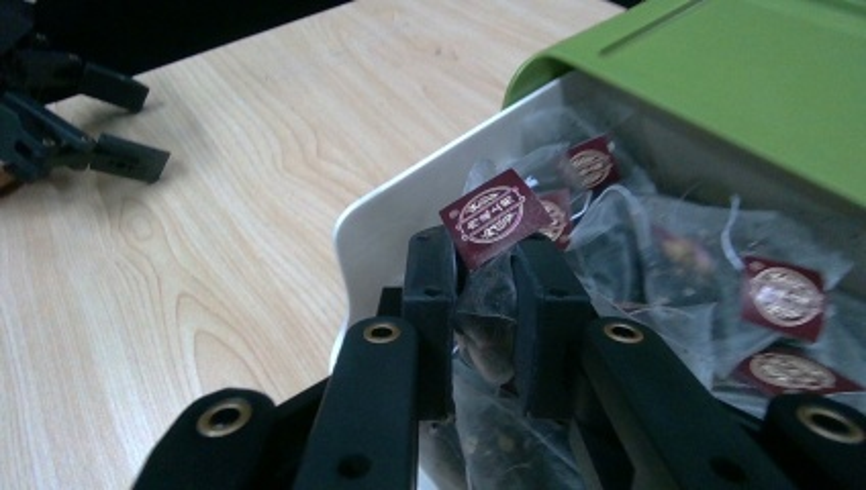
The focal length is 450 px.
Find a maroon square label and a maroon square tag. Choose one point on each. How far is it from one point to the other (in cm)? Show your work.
Maroon square label: pixel (497, 215), depth ≈ 9.9 cm
Maroon square tag: pixel (781, 372), depth ≈ 10.8 cm
Offset across the image ≈ 8.0 cm
Depth offset = 10.8 - 9.9 = 0.9 cm
Total distance = √(offset across the image² + depth offset²) = √(8.0² + 0.9²) = 8.1 cm
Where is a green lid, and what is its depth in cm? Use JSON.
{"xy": [746, 66], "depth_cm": 14.9}
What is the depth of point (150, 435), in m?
0.195
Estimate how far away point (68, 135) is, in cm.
24.4
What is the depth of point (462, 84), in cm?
36.6
